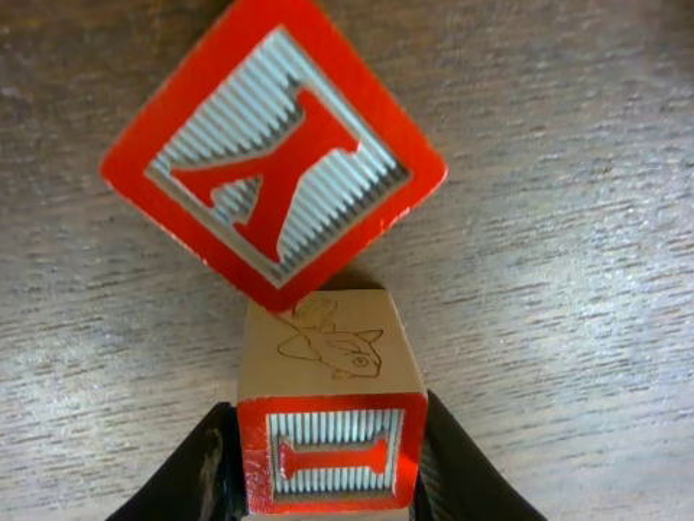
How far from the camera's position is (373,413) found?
0.075 meters

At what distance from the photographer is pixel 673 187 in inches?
3.81

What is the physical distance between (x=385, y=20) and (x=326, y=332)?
5.4cm

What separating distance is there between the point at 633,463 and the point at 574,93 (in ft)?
0.369

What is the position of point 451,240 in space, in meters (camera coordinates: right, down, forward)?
(0.021, -0.004, 0.097)

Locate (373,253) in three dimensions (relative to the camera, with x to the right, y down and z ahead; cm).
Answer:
(0.5, -0.1, 9.7)

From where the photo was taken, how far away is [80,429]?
11.1 centimetres

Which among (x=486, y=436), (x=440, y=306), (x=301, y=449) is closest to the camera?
(x=301, y=449)

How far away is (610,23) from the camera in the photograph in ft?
0.263

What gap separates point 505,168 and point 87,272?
3.33 inches

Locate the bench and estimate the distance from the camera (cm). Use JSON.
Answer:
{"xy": [602, 290], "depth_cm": 10.8}

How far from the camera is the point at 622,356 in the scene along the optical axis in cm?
11.9

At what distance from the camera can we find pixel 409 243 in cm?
9.6

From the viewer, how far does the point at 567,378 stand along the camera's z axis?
120 mm

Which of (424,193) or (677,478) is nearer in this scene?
(424,193)

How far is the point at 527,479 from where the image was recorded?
0.457ft

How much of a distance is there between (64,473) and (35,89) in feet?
0.326

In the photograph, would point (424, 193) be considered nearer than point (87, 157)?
Yes
